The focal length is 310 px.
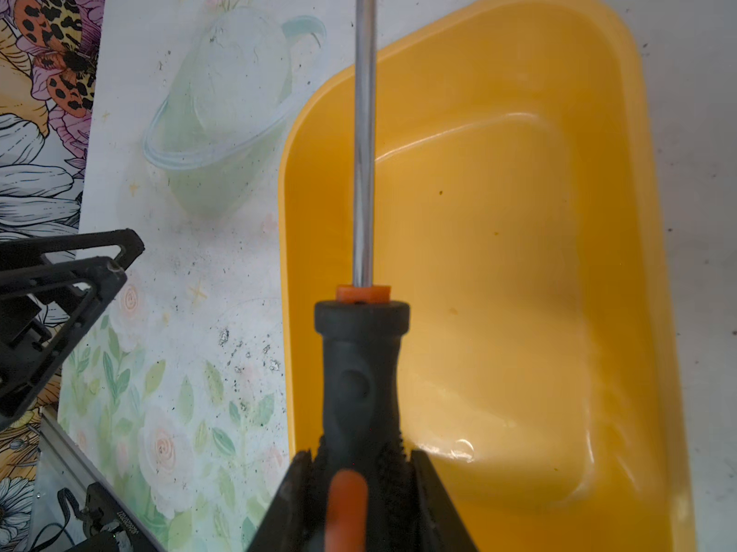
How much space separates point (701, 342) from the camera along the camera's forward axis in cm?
14.0

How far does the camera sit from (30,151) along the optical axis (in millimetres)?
468

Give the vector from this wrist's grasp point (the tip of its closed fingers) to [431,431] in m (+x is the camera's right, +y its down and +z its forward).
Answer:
(0.043, 0.040, 0.105)

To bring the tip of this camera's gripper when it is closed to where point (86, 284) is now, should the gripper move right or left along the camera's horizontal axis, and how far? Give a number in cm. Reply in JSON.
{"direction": "left", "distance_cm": 14.4}

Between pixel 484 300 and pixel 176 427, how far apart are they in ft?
1.16

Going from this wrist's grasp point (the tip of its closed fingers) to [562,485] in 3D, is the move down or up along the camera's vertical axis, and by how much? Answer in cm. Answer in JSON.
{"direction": "down", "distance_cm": 5.1}

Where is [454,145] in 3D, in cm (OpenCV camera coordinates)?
(5.3, -7.6, 19.8)

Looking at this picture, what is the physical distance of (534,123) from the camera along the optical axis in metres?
0.17

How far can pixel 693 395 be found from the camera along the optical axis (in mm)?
141

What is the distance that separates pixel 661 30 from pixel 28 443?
2.886ft

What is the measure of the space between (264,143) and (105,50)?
0.38 m

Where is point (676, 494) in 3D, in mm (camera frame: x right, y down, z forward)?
(97, 64, 96)

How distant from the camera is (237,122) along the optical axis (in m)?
0.30

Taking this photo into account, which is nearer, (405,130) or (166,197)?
(405,130)

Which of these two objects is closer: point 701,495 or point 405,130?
point 701,495

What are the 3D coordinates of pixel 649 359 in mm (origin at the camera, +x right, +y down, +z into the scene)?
(96, 27, 107)

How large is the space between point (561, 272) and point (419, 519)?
146 mm

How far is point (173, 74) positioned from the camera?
1.180 ft

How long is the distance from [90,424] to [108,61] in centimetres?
49.0

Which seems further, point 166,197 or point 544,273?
point 166,197

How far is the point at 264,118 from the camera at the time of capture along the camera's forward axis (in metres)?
0.28

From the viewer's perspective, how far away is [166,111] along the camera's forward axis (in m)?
0.36

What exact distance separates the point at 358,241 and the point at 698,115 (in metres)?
0.17

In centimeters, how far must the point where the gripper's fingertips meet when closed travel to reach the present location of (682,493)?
10.2

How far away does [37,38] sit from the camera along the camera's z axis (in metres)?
0.46

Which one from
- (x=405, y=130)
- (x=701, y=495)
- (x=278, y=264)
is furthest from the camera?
(x=278, y=264)

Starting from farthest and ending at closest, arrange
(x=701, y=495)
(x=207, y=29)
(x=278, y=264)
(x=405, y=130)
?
(x=207, y=29), (x=278, y=264), (x=405, y=130), (x=701, y=495)
